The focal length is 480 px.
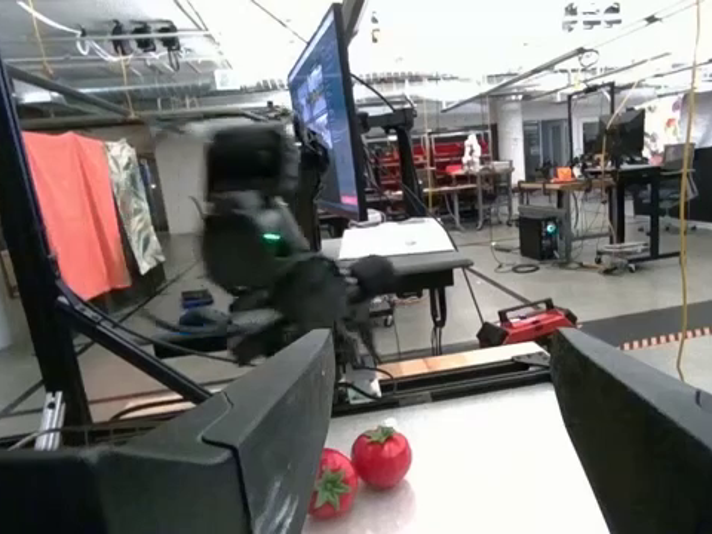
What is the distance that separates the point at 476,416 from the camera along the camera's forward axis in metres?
0.718

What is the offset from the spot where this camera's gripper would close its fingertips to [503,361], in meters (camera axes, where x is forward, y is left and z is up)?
(0.767, -0.256, -0.157)

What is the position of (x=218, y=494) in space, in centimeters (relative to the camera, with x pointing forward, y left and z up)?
(5.9, 1.6, -2.7)

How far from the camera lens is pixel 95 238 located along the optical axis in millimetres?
3992

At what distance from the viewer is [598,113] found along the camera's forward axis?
5572 millimetres

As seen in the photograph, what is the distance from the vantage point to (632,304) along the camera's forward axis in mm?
3765

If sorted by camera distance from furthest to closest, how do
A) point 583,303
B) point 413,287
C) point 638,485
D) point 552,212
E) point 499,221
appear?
point 499,221 → point 552,212 → point 583,303 → point 413,287 → point 638,485

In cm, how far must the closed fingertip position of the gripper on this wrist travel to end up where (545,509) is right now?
49.7

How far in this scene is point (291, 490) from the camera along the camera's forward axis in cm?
8.3

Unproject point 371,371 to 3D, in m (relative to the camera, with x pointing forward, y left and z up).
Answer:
(0.865, -0.030, -0.189)

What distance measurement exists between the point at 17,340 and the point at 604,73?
22.366 feet

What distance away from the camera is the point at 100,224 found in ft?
13.177

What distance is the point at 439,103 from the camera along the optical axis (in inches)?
225.65

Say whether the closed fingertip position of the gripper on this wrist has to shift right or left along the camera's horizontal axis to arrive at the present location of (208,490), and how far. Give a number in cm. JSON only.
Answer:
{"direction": "left", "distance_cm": 3.7}

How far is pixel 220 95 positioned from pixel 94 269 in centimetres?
268.6

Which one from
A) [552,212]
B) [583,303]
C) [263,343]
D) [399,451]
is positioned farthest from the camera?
[552,212]

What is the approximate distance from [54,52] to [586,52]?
5.908m

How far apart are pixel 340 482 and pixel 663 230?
6109mm

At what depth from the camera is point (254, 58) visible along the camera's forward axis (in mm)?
5486

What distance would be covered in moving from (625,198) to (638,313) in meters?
2.112

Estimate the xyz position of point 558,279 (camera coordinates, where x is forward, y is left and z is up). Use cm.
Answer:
(478.9, -209.9, -13.1)

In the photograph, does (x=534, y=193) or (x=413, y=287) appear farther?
(x=534, y=193)

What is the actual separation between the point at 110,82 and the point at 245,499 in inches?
254.44

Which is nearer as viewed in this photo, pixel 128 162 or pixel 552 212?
pixel 128 162

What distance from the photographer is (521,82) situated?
220.33 inches

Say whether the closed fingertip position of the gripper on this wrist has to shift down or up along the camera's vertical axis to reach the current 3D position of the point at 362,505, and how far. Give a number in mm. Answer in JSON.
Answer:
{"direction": "down", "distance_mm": 257}

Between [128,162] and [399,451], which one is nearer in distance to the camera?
[399,451]
